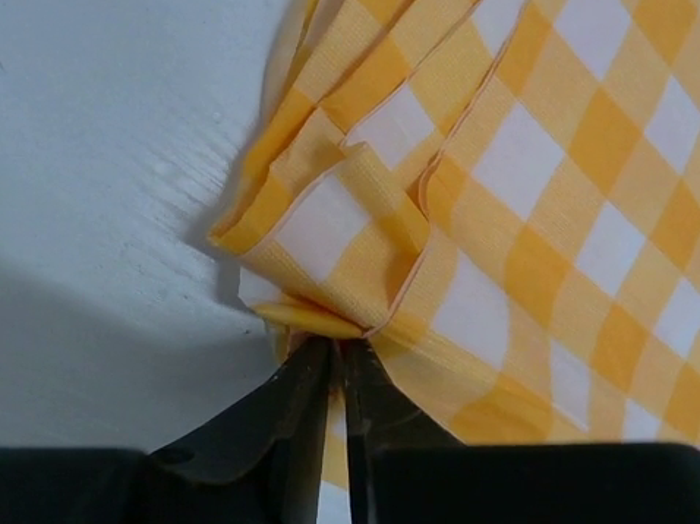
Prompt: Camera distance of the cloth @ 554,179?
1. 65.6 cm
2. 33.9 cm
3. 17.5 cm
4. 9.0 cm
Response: 3

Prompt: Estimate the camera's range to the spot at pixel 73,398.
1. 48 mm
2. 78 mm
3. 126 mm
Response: 3

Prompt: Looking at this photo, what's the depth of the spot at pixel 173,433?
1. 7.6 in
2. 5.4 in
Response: 2

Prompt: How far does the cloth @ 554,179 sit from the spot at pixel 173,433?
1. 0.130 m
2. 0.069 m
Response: 1

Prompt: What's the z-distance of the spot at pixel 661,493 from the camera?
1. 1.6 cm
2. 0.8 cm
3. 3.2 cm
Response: 3

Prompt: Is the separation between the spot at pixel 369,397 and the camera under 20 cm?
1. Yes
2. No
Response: 1

